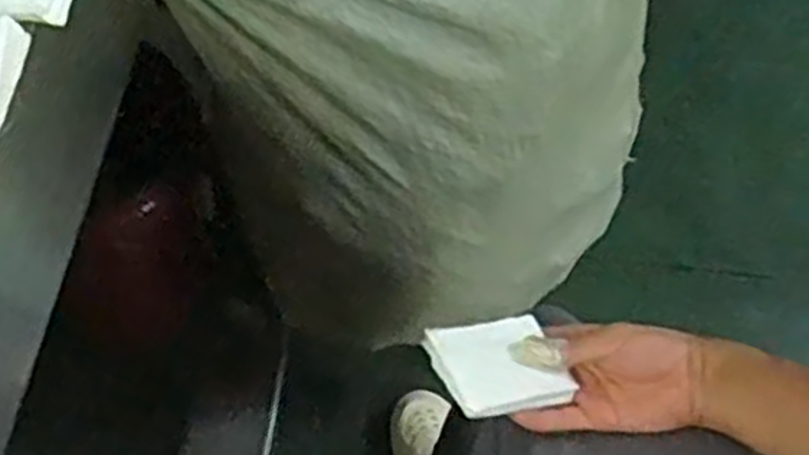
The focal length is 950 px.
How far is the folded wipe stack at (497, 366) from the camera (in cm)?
70.5
